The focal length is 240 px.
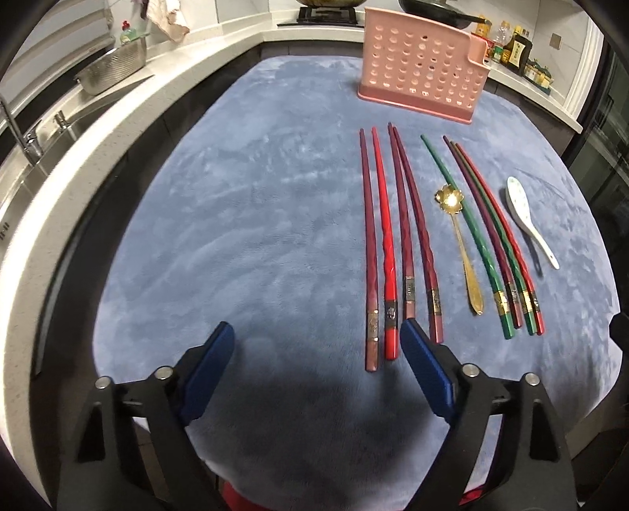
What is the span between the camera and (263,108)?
0.936 ft

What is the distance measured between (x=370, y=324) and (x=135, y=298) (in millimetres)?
187

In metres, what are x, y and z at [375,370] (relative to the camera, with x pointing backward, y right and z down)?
(-0.135, 0.038, 0.072)

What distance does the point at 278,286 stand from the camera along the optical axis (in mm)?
164

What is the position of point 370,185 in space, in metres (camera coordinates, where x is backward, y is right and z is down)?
(-0.208, 0.050, -0.063)

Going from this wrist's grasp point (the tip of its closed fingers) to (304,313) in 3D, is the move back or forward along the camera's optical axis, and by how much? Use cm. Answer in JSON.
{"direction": "forward", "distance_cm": 2.4}

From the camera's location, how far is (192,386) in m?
0.067

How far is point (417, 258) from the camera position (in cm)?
17.4

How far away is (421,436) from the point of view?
0.112 metres

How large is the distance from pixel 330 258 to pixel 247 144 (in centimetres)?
16.7

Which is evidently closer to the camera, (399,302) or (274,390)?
(274,390)

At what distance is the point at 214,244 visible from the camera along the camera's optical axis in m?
0.181

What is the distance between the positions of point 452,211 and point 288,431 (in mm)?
218

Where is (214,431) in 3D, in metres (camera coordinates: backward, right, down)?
(-0.116, -0.066, 0.116)

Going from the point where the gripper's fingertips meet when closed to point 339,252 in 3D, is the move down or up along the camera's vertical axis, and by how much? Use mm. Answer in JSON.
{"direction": "up", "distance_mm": 36}

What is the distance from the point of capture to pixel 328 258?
174mm

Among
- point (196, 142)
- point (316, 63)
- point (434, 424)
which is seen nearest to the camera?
point (434, 424)

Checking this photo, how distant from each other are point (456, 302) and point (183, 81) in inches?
18.75

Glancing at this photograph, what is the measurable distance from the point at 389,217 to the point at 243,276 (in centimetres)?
12.4

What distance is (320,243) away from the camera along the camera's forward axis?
180 millimetres

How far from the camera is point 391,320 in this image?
0.492 ft

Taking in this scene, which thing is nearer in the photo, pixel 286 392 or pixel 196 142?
pixel 286 392

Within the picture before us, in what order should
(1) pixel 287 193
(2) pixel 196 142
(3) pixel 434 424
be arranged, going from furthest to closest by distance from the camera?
(2) pixel 196 142, (1) pixel 287 193, (3) pixel 434 424

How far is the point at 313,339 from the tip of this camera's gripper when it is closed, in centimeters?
2.5

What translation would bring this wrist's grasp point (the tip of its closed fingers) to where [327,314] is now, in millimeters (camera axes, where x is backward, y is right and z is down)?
(-24, 8, 4)

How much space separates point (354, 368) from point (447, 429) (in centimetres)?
8.3

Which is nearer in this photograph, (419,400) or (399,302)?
(419,400)
